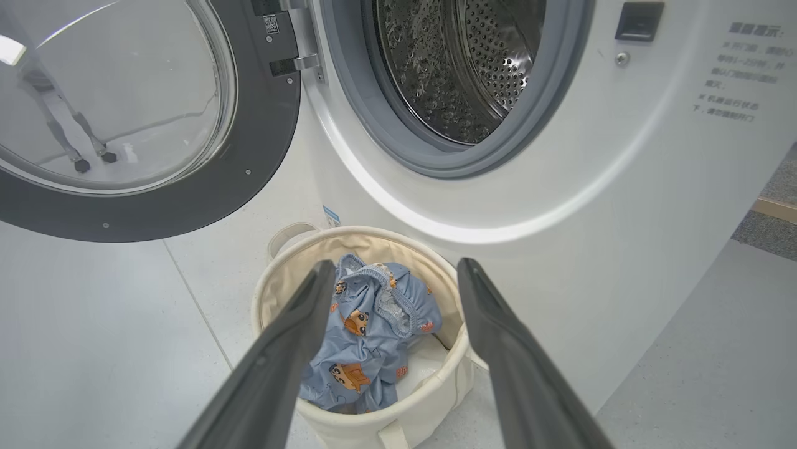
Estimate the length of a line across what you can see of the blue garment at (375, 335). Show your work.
Physical size: about 18.1 cm
Edges: (353, 407), (399, 264)
Apparent size = sqrt((399 - 353)^2 + (407 - 264)^2) = 150 px
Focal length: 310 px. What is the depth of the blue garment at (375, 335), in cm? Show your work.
Distance from the camera = focal length * physical size / apparent size = 310 * 18.1 / 150 = 37.4 cm
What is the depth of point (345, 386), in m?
0.34
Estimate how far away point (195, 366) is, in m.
0.56
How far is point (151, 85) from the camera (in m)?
0.37
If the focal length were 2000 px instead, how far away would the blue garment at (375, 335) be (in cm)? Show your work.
Distance from the camera = focal length * physical size / apparent size = 2000 * 18.1 / 150 = 241.3 cm
